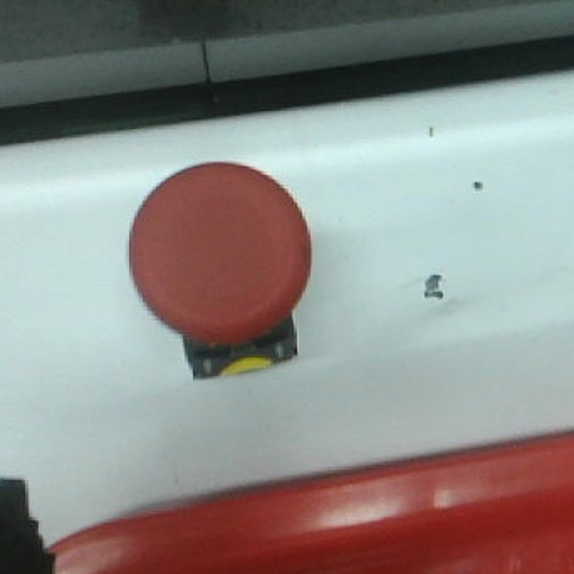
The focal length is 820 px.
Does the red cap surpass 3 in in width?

nope

